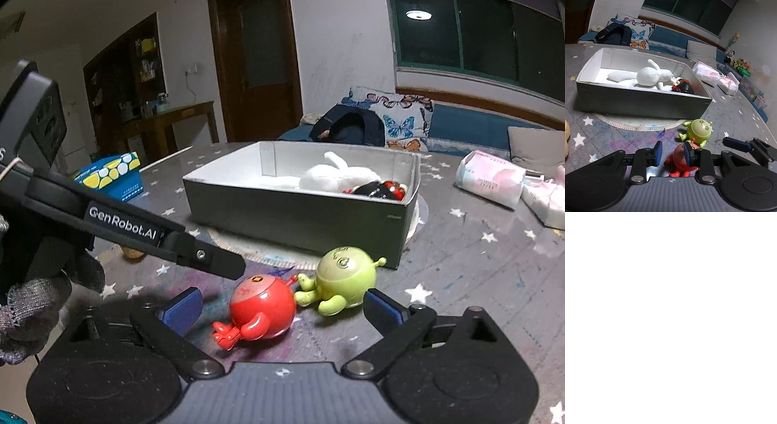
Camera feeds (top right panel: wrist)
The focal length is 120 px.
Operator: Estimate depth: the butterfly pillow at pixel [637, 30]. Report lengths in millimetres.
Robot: around 1350 mm
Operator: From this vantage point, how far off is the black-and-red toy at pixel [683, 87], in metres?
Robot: around 0.294 m
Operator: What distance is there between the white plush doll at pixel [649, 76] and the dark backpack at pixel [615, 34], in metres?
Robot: around 1.148 m
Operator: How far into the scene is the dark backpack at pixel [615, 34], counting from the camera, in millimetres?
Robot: around 1036 mm
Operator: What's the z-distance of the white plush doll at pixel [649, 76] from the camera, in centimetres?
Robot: around 29.9 cm
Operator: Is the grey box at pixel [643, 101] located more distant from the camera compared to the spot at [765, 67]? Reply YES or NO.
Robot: NO
